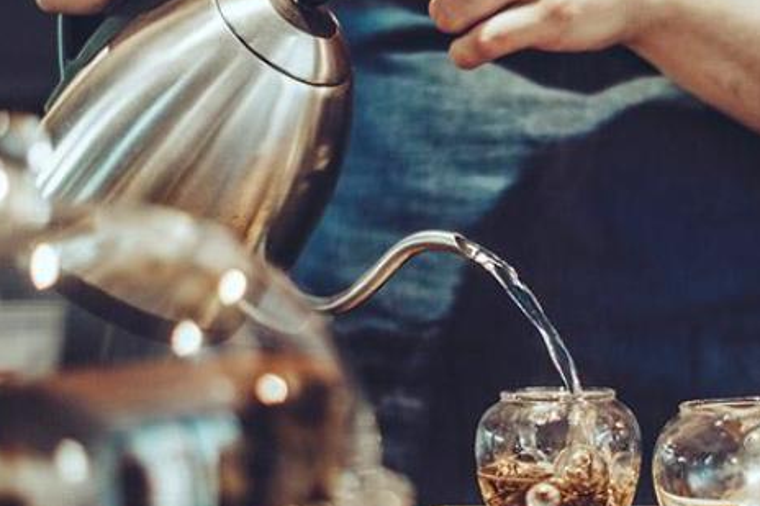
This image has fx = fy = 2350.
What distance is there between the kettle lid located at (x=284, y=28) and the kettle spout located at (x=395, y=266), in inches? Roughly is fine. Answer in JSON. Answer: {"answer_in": 6}
